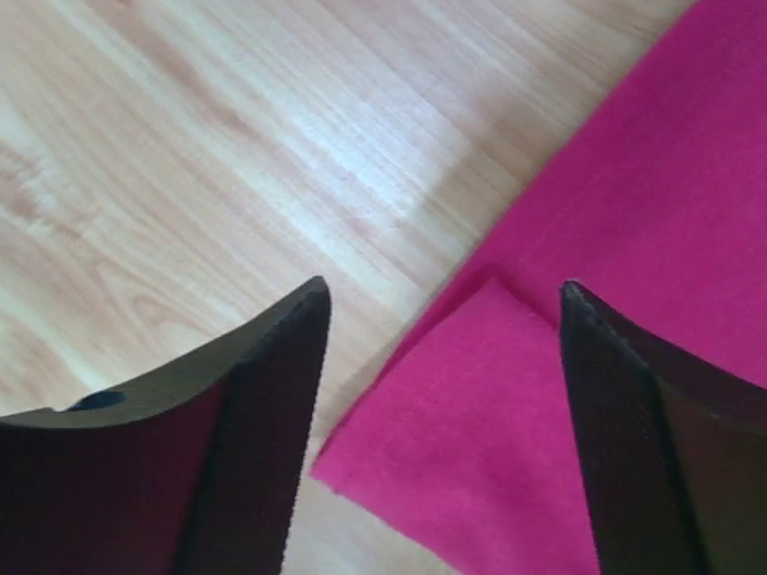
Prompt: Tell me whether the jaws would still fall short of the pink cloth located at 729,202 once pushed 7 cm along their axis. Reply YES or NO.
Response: NO

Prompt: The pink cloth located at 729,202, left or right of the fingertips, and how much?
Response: The sideways correction needed to align the end effector with the pink cloth located at 729,202 is 8.7 cm right.

